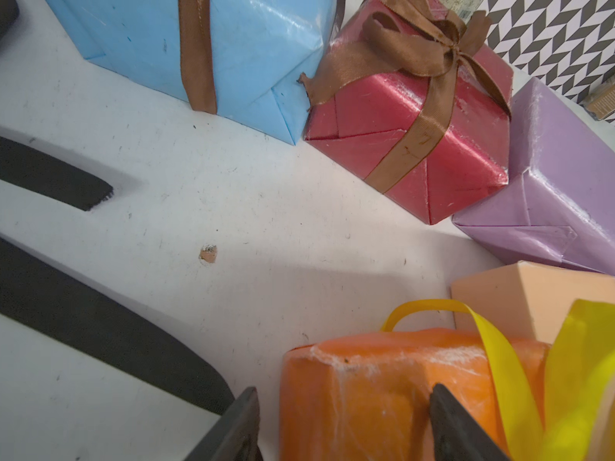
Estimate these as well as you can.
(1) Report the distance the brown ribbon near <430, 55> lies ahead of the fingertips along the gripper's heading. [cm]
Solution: Approximately 12.0cm.
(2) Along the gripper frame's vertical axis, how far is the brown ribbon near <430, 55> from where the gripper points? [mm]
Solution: You'd move 111mm up.
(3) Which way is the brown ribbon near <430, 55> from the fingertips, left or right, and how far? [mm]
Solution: Probably 62mm to the right.
